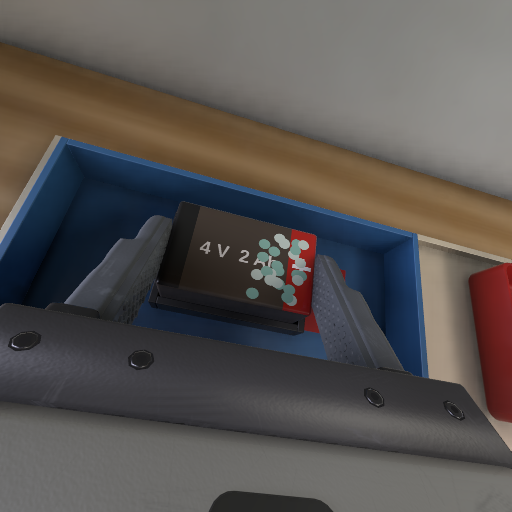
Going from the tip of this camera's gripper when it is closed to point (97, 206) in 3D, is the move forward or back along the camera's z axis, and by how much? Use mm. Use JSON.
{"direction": "forward", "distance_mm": 23}

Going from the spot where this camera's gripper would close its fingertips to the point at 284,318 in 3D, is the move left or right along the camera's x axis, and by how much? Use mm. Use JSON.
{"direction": "right", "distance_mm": 22}

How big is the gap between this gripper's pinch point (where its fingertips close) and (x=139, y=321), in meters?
0.07

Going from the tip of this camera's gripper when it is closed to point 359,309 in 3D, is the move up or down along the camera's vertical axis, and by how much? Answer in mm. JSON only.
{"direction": "down", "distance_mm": 23}

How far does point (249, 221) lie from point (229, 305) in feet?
0.15

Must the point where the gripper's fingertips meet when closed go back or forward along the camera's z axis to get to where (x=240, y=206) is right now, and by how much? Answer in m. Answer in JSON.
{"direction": "forward", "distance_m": 0.029}

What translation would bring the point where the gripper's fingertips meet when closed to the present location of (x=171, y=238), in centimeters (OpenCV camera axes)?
(-3.4, -0.7, -1.4)

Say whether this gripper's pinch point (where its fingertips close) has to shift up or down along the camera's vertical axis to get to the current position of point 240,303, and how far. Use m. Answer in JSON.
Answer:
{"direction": "down", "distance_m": 0.025}

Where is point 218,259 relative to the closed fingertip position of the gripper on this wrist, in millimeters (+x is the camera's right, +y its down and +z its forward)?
(-12, 3, -13)

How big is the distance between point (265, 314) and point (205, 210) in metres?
0.06

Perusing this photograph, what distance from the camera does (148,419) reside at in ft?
0.16

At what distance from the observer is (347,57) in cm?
22.3

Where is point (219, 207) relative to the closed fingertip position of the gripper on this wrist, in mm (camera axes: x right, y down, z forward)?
(-17, -30, 34)

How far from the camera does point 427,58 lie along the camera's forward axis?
0.21m

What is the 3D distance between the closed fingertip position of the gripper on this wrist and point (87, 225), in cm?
9.6

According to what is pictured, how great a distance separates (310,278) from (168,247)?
7.2 cm

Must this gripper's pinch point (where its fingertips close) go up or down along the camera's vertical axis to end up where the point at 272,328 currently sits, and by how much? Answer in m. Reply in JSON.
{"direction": "down", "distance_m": 0.043}

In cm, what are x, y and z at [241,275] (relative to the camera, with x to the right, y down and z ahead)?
(-0.7, 0.9, 13.9)

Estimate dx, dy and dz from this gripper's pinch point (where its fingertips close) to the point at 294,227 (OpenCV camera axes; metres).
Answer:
(0.033, -0.018, 0.043)

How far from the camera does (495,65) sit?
0.698ft
